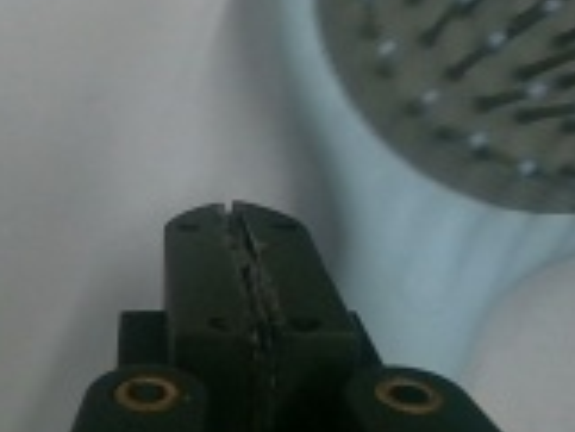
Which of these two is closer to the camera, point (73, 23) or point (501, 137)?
point (501, 137)

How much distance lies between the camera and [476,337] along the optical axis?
0.360ft

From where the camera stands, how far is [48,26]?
0.129 meters

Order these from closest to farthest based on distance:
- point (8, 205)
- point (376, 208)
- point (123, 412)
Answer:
point (123, 412)
point (376, 208)
point (8, 205)

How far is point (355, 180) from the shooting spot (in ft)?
0.333

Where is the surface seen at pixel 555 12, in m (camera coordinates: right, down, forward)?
(0.032, -0.025, 0.102)

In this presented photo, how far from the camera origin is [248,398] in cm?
7.9

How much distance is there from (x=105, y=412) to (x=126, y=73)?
0.075m

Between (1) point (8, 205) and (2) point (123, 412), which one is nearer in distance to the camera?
(2) point (123, 412)

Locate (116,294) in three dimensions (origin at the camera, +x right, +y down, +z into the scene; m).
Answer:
(-0.028, 0.013, 0.123)

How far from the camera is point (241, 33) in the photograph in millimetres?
132

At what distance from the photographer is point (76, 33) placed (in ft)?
0.424

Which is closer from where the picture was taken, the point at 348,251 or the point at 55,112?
the point at 348,251

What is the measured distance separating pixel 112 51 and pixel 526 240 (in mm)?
72

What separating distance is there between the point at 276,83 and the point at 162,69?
0.019 metres

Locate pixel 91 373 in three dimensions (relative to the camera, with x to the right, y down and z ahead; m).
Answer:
(-0.031, 0.025, 0.120)

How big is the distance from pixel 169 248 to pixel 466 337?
4.0 centimetres

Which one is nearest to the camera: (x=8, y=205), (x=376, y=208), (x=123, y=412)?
(x=123, y=412)

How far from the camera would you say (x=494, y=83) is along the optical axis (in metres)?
0.102

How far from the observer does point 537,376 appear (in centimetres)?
12.7

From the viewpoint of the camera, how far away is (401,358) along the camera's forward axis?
10.1 centimetres

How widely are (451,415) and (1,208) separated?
0.269 ft

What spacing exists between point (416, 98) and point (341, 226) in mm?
19
